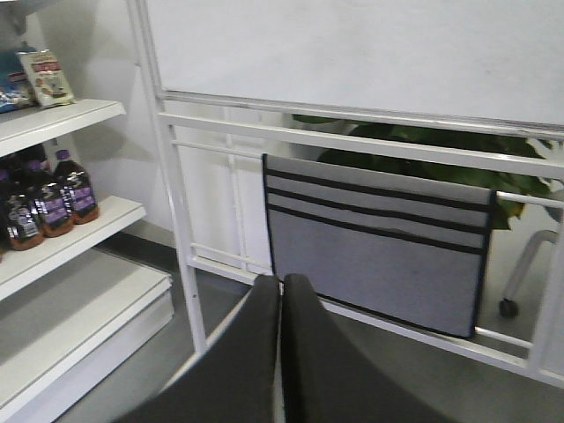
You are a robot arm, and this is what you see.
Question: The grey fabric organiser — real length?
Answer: 0.394 m

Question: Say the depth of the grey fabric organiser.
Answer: 0.773 m

